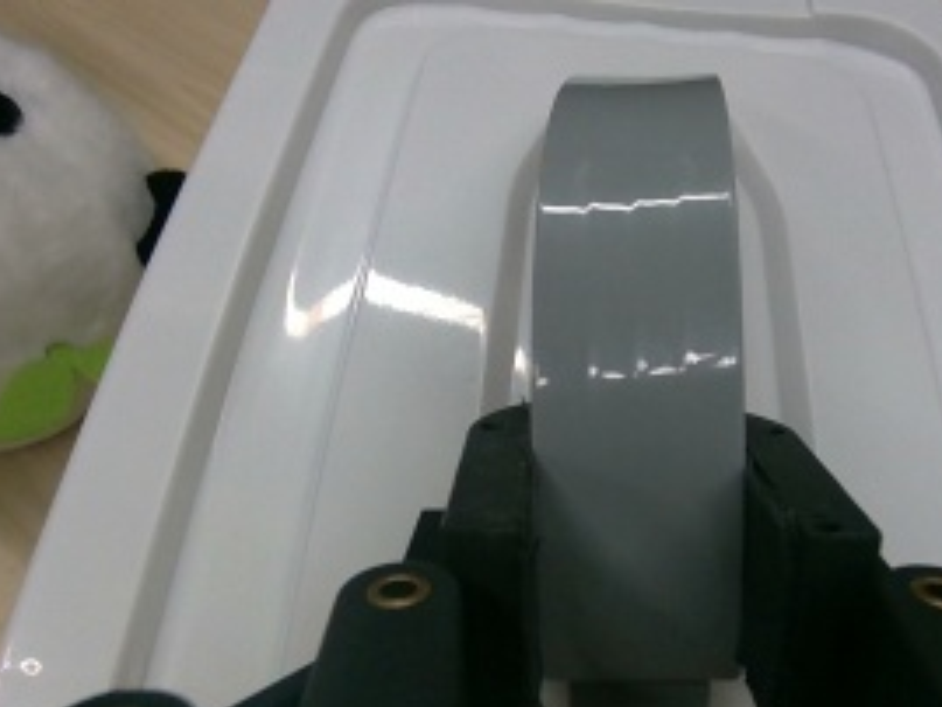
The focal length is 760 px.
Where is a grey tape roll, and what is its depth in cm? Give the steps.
Pixel: (639, 393)
Edges: (537, 381), (740, 381)
Size in the image = 740 - 537 = 203 px
Real size ≈ 2.5 cm
Distance from the camera = focal length · real size / size in the image = 760 · 2.5 / 203 = 9.4 cm
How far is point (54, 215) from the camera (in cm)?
20.6
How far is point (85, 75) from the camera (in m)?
0.346
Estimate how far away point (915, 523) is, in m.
0.189
